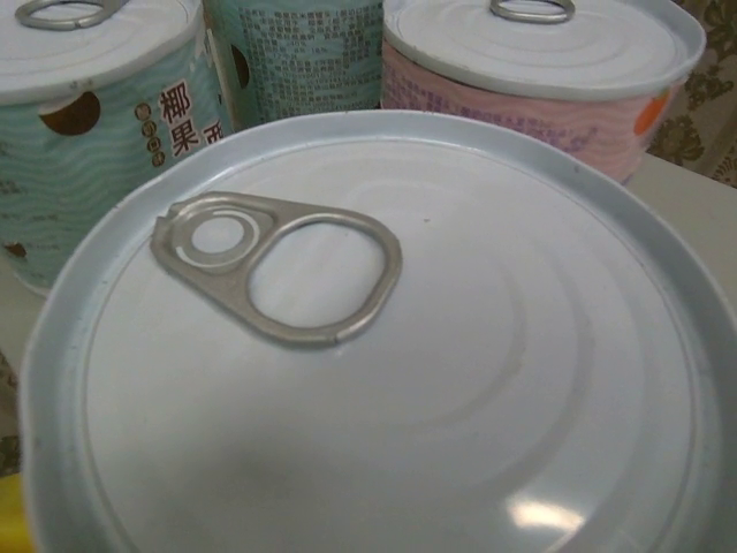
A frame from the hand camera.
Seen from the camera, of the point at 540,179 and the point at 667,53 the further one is the point at 667,53.
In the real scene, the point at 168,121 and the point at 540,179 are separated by 8.4cm, point to point.
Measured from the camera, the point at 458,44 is 9.7cm away.
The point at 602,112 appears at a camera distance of 8.9cm.
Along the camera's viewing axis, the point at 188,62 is 10.2cm out.
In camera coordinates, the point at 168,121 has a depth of 10.3cm.
